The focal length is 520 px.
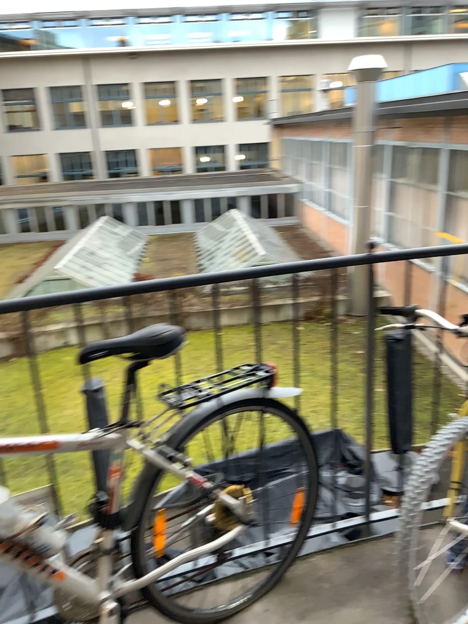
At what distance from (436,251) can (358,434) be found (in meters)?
0.66

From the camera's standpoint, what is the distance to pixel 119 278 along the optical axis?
55.1 inches

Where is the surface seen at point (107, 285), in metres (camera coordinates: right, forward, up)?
(-0.33, 1.37, 0.05)

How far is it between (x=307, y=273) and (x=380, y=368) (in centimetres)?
42

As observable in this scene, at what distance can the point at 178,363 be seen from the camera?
1.47m

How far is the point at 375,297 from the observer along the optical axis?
1650 mm

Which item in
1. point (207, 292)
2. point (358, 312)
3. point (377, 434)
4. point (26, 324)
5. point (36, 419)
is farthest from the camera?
point (377, 434)

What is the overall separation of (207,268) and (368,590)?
1120 millimetres

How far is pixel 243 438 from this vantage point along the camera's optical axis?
1.63 m

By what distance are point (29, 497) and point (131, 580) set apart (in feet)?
1.19

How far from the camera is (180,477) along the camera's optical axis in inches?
57.8

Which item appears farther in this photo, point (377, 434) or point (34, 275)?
point (377, 434)

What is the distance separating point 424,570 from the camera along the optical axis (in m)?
1.58

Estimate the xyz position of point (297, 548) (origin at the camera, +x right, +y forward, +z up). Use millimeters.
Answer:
(217, 1753, -821)

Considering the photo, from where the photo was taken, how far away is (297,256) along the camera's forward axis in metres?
1.70

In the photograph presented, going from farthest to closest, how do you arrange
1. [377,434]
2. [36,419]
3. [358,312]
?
1. [377,434]
2. [358,312]
3. [36,419]

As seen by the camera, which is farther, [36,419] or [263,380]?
[263,380]

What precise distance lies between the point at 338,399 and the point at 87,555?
2.88 feet

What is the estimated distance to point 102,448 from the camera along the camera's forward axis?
50.8 inches

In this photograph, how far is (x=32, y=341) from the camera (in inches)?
51.8

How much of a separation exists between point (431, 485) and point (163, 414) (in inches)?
43.4

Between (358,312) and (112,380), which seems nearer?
(112,380)

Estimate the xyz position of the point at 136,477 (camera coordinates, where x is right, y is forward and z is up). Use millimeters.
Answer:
(-248, 1336, -444)
